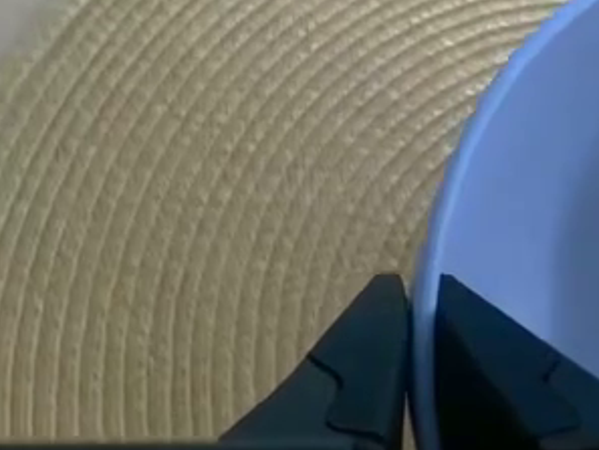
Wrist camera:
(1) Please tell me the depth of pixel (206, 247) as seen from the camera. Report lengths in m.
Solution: 0.163 m.
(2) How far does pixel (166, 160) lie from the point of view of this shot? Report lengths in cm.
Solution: 16.7 cm.
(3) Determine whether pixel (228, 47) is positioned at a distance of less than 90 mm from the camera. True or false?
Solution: False.
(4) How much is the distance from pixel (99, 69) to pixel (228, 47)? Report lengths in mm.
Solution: 33 mm.
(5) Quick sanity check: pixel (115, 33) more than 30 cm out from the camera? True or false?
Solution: False.
